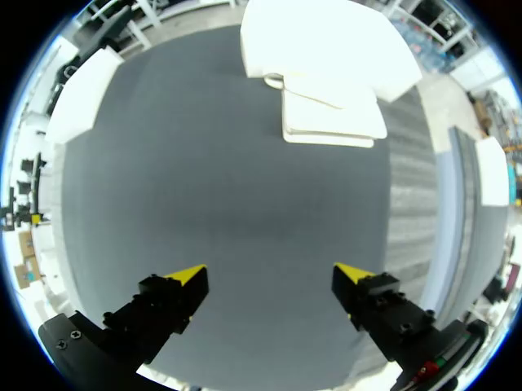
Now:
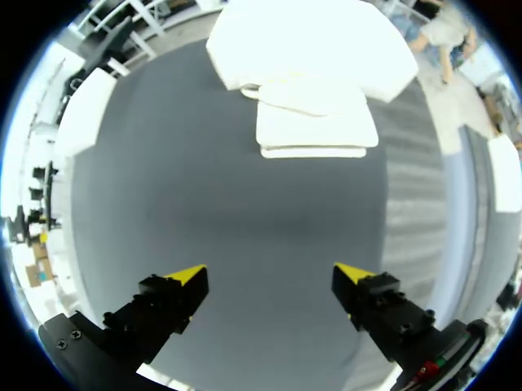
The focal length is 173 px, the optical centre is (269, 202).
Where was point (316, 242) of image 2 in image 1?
[332, 222]
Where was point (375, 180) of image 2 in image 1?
[380, 168]
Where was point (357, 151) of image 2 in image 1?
[366, 142]
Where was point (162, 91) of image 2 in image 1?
[174, 74]
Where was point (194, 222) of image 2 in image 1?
[212, 204]
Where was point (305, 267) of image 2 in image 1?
[323, 246]
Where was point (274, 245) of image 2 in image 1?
[294, 225]
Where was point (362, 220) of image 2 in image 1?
[371, 203]
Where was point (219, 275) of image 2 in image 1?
[237, 258]
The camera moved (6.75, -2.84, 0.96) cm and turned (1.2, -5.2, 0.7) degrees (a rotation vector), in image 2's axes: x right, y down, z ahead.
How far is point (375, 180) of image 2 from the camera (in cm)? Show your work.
In image 1: (380, 168)
Lens distortion: too large to triangulate
Depth by eye: about 28.7 cm
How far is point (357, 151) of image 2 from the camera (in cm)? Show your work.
In image 1: (366, 142)
Lens distortion: too large to triangulate
Depth by eye: about 28.3 cm
